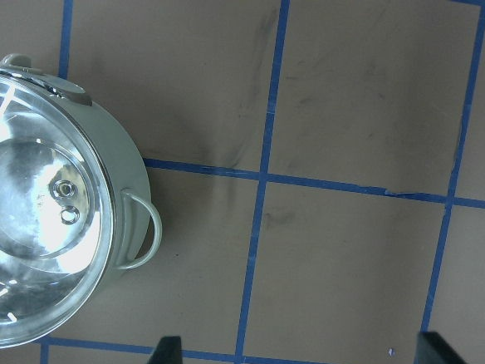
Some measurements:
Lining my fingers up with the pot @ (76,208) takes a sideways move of 0.20 m left.
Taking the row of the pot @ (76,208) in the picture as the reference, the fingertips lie below it.
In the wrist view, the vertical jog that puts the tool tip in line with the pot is 0.03 m up.
